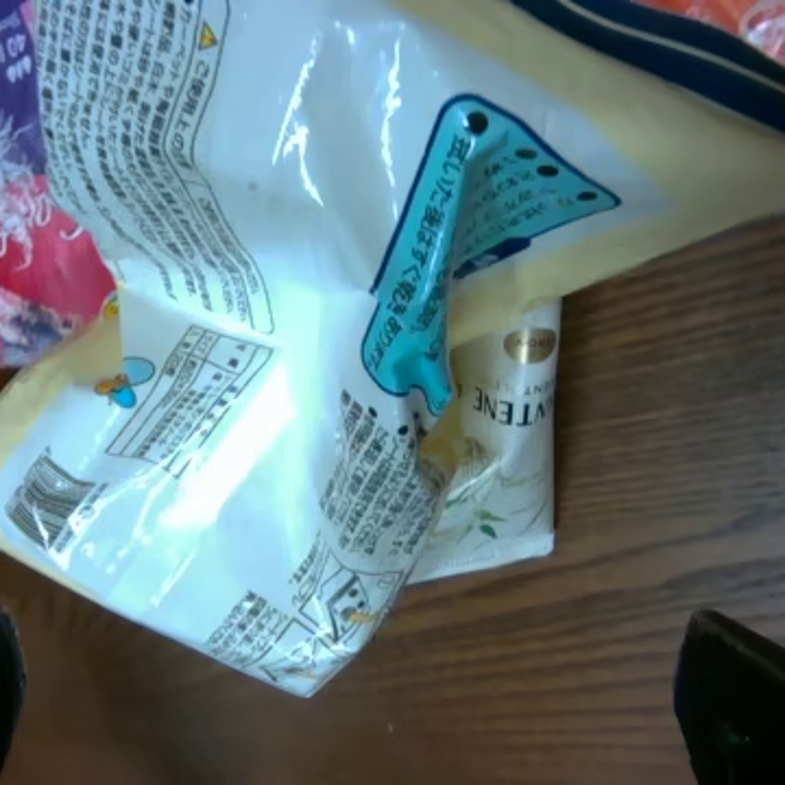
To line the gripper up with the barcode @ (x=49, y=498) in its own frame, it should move 7.1 centimetres left and 2.3 centimetres down.
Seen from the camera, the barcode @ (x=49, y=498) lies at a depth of 17.0 centimetres.
